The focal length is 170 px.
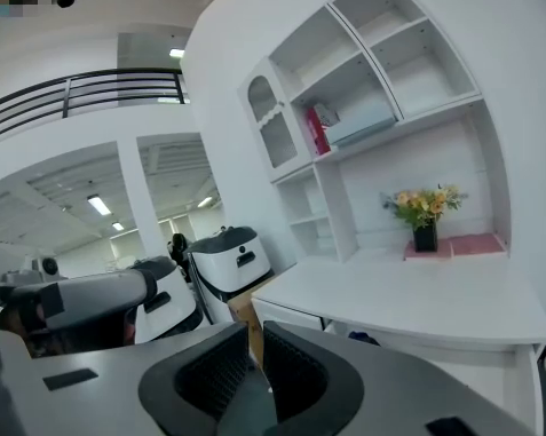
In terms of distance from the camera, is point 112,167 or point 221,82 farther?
point 112,167

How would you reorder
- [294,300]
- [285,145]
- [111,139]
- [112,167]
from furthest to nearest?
[112,167] > [111,139] > [285,145] > [294,300]

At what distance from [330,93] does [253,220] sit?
3.880 feet

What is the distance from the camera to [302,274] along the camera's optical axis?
0.84 m

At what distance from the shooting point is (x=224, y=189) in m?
1.85

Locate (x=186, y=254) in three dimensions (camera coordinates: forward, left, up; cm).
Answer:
(129.2, 71.0, -29.2)

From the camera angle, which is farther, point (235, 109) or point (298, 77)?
point (235, 109)

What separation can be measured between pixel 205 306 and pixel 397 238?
1.38 m

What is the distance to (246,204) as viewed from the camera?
5.382 feet

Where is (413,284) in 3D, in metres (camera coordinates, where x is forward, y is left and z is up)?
(0.455, -0.459, -0.202)

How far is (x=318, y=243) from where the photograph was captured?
3.776 feet

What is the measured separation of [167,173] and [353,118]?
3198mm

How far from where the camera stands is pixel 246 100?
94.6 cm

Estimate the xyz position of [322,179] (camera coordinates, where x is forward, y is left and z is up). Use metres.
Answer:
(0.807, -0.232, 0.185)

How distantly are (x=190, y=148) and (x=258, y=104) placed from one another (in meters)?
1.88

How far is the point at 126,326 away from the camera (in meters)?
0.10

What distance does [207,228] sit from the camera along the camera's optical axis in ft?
14.36

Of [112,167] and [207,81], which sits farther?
[112,167]

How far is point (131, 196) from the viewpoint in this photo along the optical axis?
1356 millimetres

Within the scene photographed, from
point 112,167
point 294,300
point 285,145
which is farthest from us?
point 112,167

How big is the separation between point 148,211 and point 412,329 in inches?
76.05

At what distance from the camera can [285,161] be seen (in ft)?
2.88

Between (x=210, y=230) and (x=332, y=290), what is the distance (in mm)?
4226
